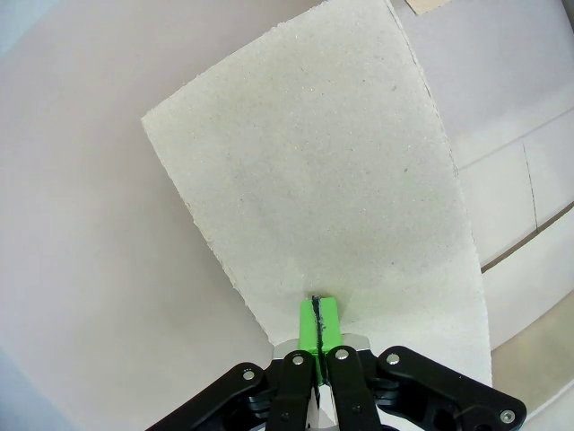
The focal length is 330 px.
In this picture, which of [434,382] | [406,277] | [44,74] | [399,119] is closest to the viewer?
[434,382]

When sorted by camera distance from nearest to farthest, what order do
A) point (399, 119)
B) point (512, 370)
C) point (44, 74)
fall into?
point (399, 119) → point (44, 74) → point (512, 370)

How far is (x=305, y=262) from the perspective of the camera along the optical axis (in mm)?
144

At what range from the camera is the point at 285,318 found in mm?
160

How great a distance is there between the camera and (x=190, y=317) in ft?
0.831

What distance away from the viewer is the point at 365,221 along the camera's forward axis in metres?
0.130

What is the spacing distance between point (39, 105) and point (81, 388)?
307 millimetres

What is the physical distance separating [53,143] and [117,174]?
64 millimetres

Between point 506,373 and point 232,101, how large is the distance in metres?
0.350

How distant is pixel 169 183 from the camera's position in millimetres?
215

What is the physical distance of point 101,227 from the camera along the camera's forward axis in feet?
0.734

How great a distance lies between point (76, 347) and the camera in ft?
0.873

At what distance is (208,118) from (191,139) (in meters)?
0.012

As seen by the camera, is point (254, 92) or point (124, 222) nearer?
point (254, 92)

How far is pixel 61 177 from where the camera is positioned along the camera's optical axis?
0.208 metres

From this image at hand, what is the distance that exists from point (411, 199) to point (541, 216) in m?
0.222

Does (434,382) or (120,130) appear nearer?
(434,382)

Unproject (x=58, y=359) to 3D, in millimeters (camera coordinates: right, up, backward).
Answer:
(-251, -156, -274)

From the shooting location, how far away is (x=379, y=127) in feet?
0.372

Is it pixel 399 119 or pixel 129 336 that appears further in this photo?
pixel 129 336

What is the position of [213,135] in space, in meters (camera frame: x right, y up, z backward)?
(-0.030, 0.034, -0.129)

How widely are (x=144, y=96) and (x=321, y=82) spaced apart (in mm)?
138

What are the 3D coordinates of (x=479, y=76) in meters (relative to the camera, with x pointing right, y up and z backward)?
(0.144, 0.105, -0.195)
